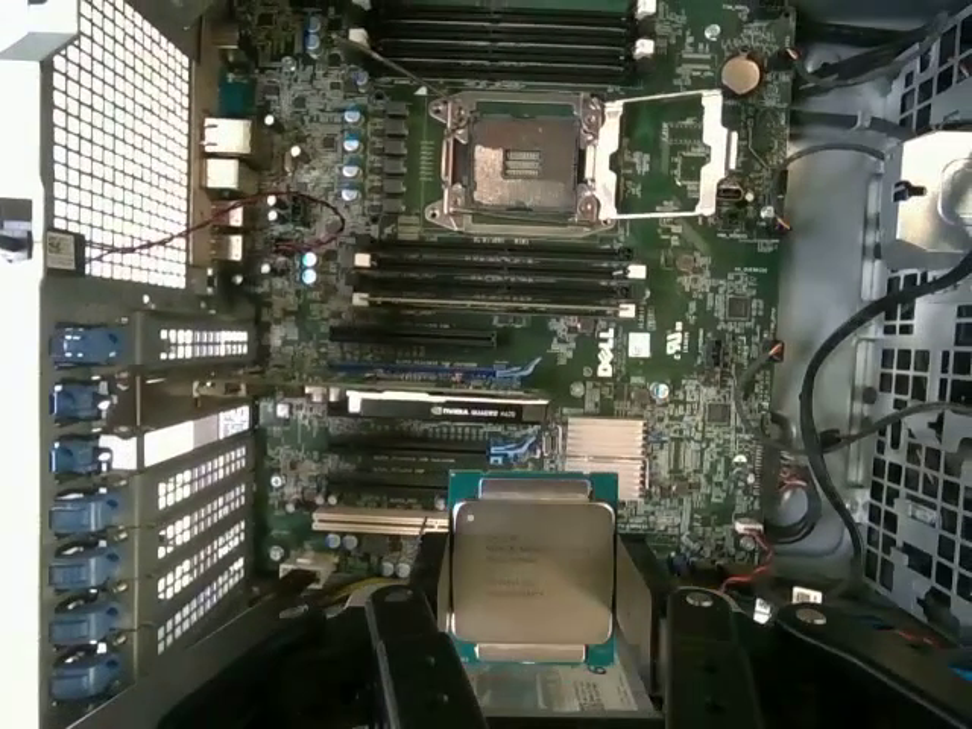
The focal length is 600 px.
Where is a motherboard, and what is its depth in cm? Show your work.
Location: (518, 274)
Endpoints: (255, 288), (776, 288)
Size in the image = 776 − 255 = 521 px
Physical size ≈ 28.6 cm
Depth = focal length × physical size ÷ size in the image = 600 × 28.6 ÷ 521 = 32.9 cm
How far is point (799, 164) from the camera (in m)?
0.338
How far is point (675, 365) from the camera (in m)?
0.331
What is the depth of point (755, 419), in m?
0.333
